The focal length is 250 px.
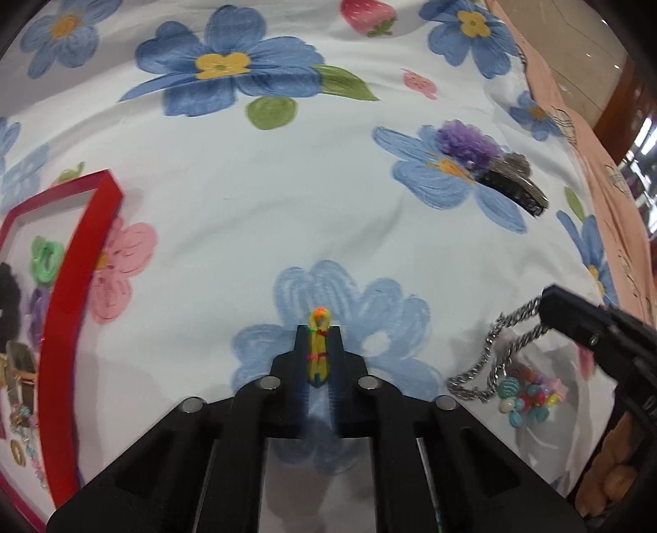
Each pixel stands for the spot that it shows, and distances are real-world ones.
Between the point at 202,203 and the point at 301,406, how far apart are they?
5.36 inches

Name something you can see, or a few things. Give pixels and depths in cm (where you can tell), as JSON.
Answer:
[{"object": "white sheet", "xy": [230, 197], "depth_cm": 15.4}, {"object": "silver chain", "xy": [489, 365]}]

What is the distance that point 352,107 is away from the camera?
240 mm

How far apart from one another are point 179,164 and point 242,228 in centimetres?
8.8

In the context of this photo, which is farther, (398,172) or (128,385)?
(398,172)

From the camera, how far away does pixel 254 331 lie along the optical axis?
120 millimetres

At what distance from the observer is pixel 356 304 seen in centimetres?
13.3

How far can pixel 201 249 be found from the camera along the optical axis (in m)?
0.136

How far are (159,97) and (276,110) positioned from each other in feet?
0.462

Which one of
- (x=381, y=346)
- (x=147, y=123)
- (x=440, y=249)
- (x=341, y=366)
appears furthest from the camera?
(x=147, y=123)

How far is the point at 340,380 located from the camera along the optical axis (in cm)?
8.2

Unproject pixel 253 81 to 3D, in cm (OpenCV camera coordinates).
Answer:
(-7.2, -21.5, 22.4)

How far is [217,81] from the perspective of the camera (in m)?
0.212

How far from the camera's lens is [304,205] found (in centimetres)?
15.7

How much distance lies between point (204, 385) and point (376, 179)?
0.571 feet

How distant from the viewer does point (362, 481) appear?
0.089 m

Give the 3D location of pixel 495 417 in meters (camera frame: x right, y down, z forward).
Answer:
(0.108, 0.090, 0.105)

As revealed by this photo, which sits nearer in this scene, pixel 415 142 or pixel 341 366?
pixel 341 366
